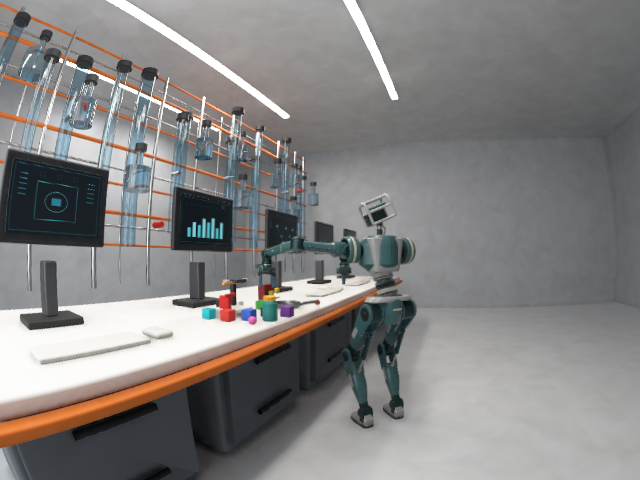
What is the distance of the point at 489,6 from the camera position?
2262mm

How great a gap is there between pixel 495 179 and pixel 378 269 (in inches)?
215.31

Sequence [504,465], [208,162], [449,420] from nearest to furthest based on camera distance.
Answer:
[504,465], [449,420], [208,162]

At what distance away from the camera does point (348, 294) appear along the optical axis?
274.3cm

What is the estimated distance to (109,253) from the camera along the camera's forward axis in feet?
14.841

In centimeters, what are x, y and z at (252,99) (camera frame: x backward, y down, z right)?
(-469.3, -232.8, -111.9)

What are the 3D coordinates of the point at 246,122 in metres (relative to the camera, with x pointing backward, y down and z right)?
(-5.601, -2.278, -1.425)

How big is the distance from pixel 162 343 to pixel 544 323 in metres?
5.177

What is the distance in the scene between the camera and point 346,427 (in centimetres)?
175.2

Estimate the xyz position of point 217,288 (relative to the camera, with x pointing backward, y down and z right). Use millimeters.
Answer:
(-7173, 1176, -2485)

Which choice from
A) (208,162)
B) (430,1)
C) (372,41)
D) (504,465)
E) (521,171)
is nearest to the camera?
(504,465)

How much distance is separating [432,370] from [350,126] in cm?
478.1

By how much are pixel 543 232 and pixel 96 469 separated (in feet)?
23.928

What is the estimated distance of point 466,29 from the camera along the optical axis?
2.726 meters

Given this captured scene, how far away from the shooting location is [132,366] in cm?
76.0

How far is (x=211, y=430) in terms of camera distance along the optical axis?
4.595 feet

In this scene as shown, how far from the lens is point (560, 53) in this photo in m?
2.657

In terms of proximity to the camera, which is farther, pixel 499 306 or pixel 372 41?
pixel 499 306

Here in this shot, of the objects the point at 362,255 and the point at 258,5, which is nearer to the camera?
the point at 362,255

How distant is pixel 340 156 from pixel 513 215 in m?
4.227

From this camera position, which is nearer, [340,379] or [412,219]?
[340,379]

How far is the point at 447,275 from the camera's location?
20.294ft

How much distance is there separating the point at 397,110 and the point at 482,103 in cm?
153.8
